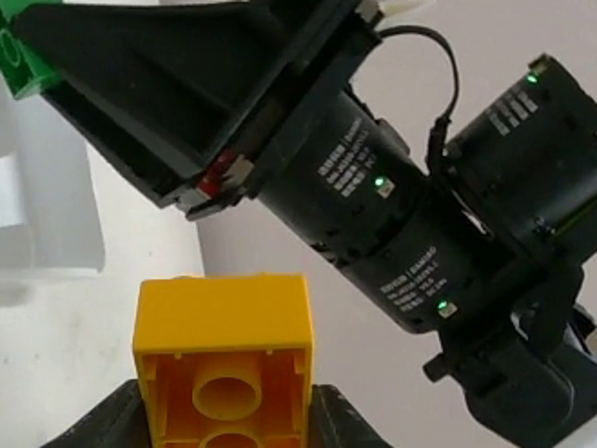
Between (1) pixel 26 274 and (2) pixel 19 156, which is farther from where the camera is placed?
(2) pixel 19 156

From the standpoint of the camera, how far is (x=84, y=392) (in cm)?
42.8

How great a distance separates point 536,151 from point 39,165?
26.9 centimetres

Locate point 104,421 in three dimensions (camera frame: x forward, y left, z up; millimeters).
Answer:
(112, 32, -32)

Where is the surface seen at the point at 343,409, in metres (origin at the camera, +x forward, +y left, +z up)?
(0.122, -0.008, -0.032)

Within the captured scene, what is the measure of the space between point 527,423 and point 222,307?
0.239 m

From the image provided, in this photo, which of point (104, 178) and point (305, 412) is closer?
point (305, 412)

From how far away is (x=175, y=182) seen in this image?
0.297 metres

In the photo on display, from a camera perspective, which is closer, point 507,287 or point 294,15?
point 294,15

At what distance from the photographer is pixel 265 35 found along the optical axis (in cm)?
26.7

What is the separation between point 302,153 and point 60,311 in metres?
0.218

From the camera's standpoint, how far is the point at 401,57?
82.1cm

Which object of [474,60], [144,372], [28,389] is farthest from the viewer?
[474,60]

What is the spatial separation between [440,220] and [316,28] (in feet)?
0.297

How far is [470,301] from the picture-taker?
306mm

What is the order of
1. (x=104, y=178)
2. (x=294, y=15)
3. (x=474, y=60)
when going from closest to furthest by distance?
1. (x=294, y=15)
2. (x=104, y=178)
3. (x=474, y=60)

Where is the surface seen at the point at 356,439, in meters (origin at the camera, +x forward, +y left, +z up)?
(0.104, -0.009, -0.032)

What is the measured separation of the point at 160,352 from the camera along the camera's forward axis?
4.72 inches

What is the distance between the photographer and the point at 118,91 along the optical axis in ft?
0.822

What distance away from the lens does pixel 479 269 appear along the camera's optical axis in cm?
30.3

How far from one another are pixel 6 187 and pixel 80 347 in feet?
0.373

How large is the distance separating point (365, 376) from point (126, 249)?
35.6 centimetres

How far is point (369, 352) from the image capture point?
0.799 m
